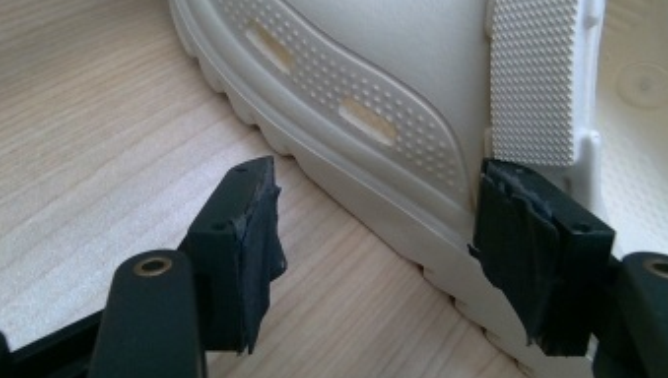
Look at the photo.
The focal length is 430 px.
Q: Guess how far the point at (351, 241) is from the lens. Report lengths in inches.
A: 5.8 in
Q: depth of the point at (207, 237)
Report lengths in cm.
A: 7.2 cm
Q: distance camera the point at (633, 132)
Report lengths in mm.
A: 147 mm
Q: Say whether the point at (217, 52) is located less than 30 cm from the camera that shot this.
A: Yes
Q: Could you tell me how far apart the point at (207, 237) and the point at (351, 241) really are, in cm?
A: 8.2 cm
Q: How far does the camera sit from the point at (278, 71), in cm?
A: 12.7 cm
